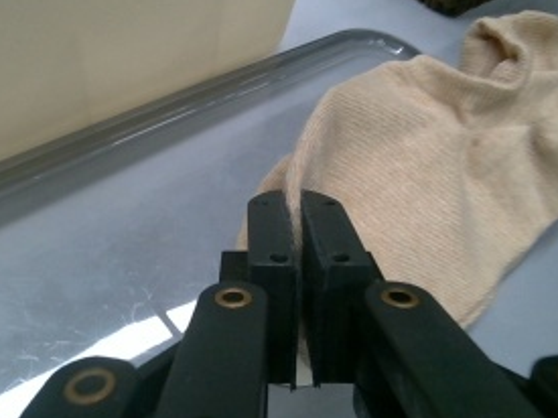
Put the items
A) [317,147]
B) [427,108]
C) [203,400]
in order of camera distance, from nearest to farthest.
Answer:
[203,400]
[317,147]
[427,108]

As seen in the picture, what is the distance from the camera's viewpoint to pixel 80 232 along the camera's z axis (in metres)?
0.144

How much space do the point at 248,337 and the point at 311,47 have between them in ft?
0.613

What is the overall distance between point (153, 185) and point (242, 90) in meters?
0.064

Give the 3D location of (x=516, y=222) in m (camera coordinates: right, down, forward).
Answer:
(0.084, 0.005, 0.162)

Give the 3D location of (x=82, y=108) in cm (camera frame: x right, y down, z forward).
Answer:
(-7.1, -3.6, 15.3)

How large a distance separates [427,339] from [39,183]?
0.140 meters

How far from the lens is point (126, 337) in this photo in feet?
0.425

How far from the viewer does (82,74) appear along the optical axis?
14.2cm

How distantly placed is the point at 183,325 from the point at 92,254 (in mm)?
39

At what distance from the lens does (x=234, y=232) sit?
0.515ft

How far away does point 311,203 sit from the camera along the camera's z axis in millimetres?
102

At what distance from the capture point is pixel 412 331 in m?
0.064

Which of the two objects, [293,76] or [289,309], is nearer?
[289,309]

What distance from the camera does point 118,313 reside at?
0.133m

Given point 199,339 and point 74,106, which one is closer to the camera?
point 199,339

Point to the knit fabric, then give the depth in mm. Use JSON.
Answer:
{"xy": [443, 163], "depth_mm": 145}

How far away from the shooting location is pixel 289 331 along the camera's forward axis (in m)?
0.081
